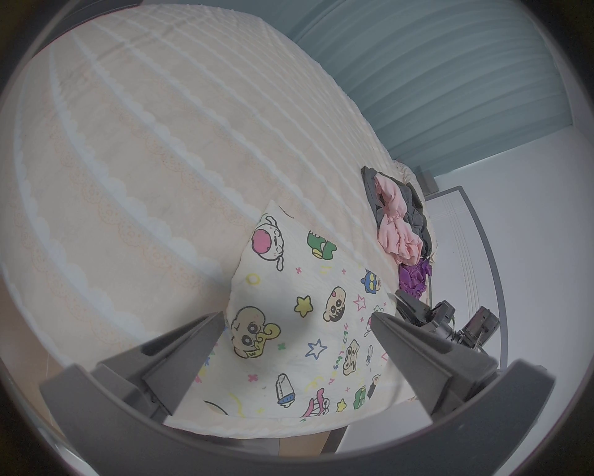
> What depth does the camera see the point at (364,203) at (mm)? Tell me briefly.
391 millimeters.
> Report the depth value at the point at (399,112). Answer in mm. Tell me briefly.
Depth: 964 millimeters.
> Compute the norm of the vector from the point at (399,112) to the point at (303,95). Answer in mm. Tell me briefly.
Close to 1199 millimeters.
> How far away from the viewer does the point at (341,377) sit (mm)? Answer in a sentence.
I'd say 159 millimeters.
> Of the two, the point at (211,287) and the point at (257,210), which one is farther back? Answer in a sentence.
The point at (257,210) is more distant.
